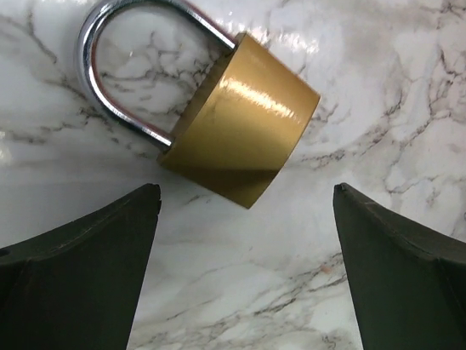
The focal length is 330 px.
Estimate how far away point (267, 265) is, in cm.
19.8
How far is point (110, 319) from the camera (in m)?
0.101
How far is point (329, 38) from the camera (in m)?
0.173
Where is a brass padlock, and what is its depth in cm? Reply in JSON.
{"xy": [238, 130], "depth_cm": 14.4}
